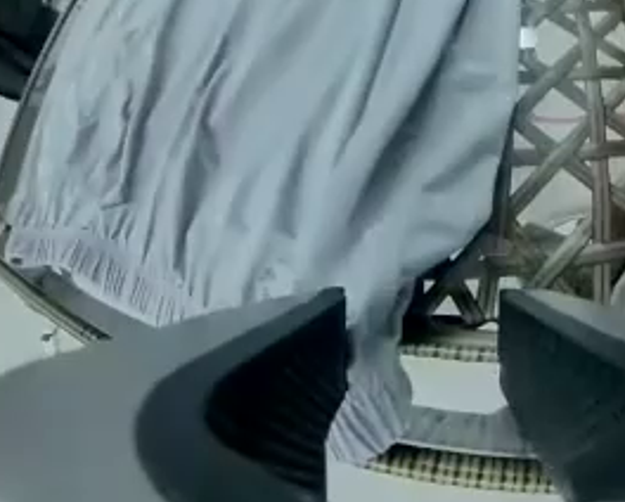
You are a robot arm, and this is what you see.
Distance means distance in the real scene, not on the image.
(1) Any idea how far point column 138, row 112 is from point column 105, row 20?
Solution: 163 mm
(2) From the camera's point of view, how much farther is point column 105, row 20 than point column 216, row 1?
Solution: 77 mm
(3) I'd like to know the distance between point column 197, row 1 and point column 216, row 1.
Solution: 23 mm
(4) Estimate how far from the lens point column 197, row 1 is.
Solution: 236 mm
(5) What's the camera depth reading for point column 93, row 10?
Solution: 324 mm
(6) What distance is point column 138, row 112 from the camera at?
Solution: 244 mm
